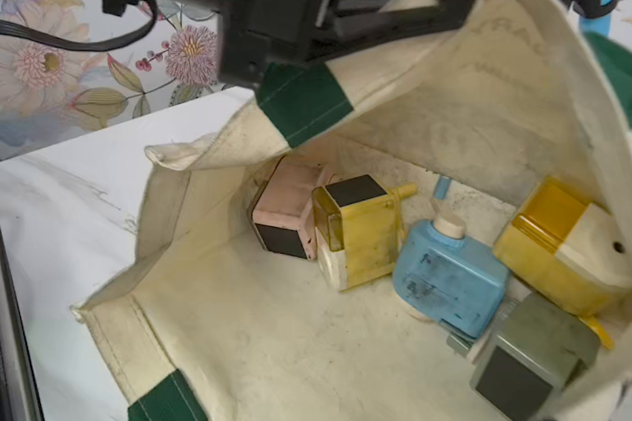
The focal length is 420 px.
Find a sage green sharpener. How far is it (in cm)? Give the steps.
Pixel: (540, 348)
Endpoints: (484, 398), (574, 316)
Size in pixels = sqrt((574 - 484)^2 + (398 - 316)^2) = 122 px
Physical size: about 8.5 cm
Depth = focal length * physical size / size in pixels = 420 * 8.5 / 122 = 29.3 cm
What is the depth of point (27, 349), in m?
0.349
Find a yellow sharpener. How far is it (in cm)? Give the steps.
Pixel: (358, 208)
Endpoints: (362, 175), (375, 277)
Size in pixels = sqrt((375 - 362)^2 + (277 - 175)^2) = 103 px
Physical size: about 8.6 cm
Depth = focal length * physical size / size in pixels = 420 * 8.6 / 103 = 35.1 cm
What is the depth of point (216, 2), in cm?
14.4
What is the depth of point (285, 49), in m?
0.151
